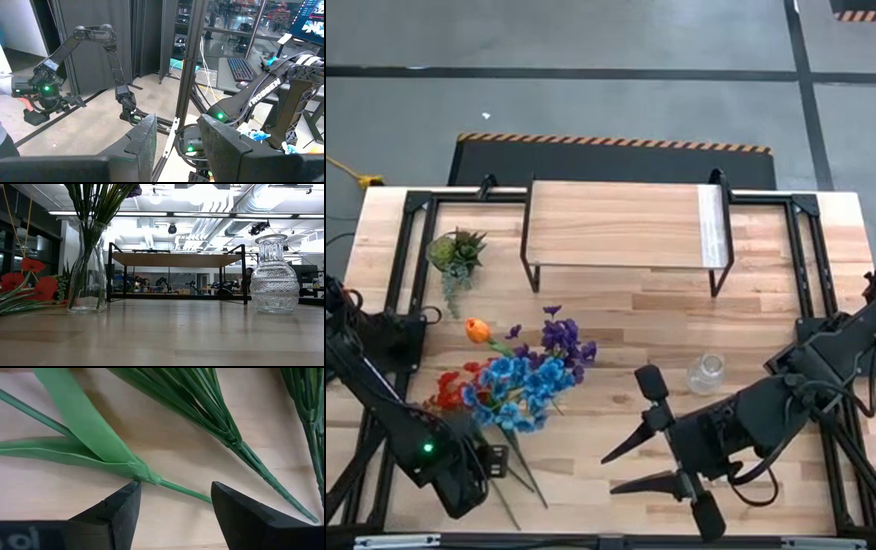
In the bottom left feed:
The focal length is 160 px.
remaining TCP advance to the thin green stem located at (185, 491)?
around 6 millimetres
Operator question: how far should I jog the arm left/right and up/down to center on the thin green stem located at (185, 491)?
right by 6 millimetres and down by 6 millimetres
